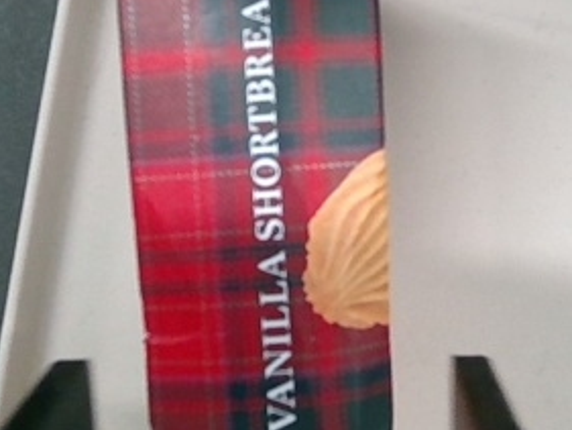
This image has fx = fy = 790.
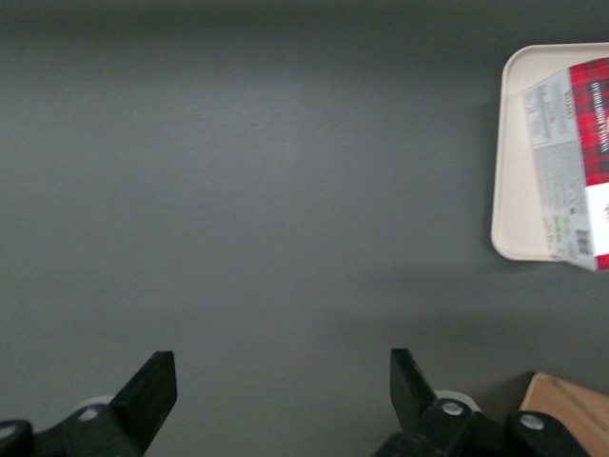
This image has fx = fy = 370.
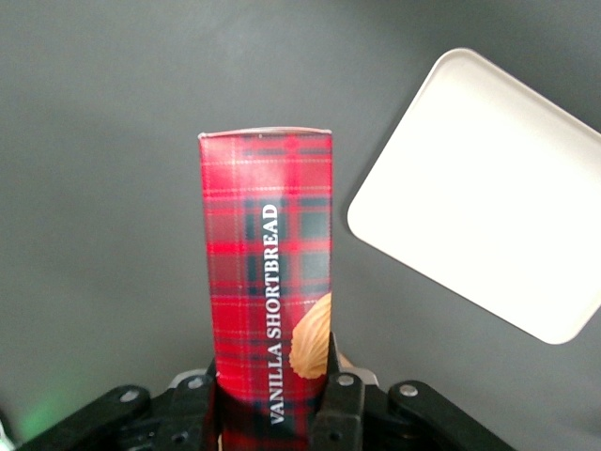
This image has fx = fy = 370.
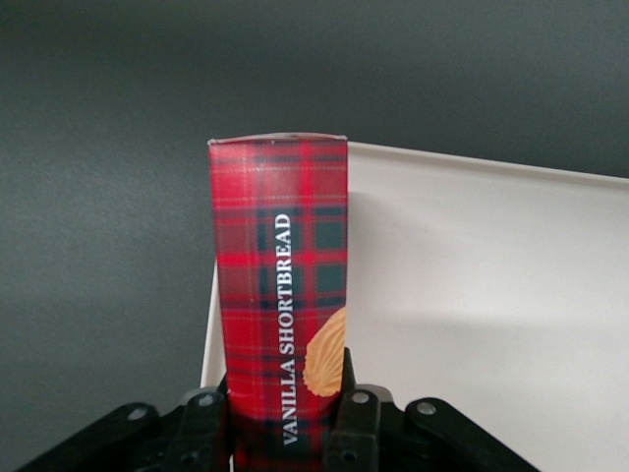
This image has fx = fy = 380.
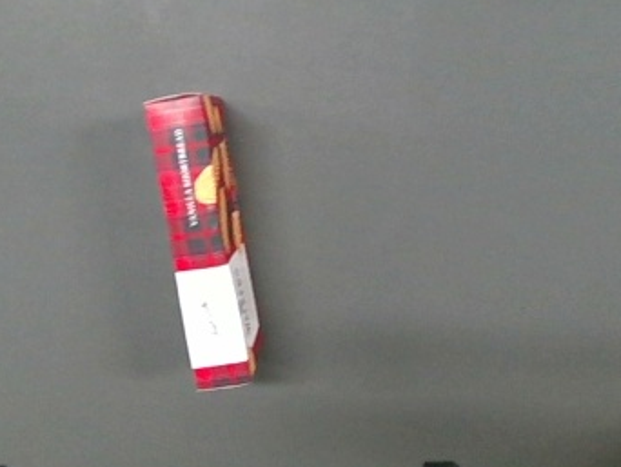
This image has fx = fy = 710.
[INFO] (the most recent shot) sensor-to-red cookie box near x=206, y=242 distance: 49.9 cm
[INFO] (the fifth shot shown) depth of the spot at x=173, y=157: 49.2 cm
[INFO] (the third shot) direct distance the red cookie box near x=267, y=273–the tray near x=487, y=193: 45.3 cm
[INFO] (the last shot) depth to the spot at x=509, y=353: 61.6 cm
